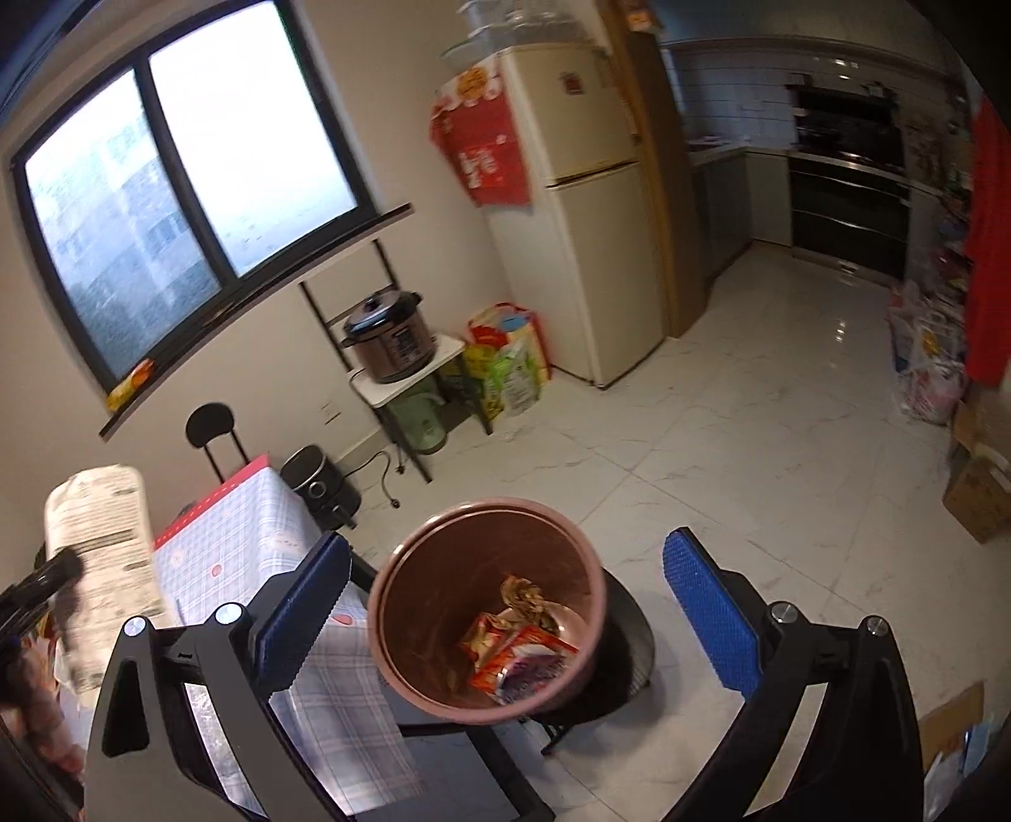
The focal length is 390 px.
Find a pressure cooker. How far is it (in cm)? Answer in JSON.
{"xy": [387, 332], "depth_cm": 118.1}
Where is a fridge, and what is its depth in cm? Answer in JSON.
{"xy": [577, 252], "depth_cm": 122.7}
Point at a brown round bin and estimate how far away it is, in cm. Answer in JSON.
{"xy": [447, 572], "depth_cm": 48.4}
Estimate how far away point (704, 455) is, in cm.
121.8
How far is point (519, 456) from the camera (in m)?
1.494
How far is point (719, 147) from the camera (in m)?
1.748
